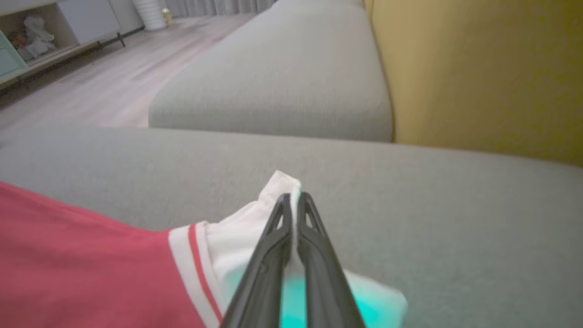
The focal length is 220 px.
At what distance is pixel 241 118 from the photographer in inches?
18.06

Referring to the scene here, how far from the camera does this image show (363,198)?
0.216m

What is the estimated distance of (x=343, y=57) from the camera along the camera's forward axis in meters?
0.559

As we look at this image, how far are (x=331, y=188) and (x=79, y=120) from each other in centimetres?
158.0

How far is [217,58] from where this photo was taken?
0.591 metres

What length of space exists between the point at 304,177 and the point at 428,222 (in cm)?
12.4

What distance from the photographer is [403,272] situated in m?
0.164

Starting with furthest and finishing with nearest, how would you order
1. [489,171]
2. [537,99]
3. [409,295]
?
1. [537,99]
2. [489,171]
3. [409,295]

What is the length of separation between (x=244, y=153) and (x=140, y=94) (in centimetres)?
148.7

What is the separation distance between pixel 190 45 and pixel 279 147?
237.7cm

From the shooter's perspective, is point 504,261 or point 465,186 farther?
point 465,186

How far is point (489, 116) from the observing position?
12.44 inches

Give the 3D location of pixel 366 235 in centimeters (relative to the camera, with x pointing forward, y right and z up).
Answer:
(18.7, 6.2, -4.4)

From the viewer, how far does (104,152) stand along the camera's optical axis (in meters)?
0.304

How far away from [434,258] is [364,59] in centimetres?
54.7

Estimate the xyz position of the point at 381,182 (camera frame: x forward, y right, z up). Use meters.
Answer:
(0.233, 0.093, -0.001)

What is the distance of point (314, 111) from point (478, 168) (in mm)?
275

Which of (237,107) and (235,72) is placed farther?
(235,72)

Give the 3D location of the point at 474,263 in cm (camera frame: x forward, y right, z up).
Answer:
(16.7, 13.9, -6.2)

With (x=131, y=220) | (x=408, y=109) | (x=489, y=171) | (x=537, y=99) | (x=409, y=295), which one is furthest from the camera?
(x=408, y=109)

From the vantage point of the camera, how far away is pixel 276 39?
2.150 feet

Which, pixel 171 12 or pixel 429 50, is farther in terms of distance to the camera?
pixel 171 12

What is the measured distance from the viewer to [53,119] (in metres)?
1.233
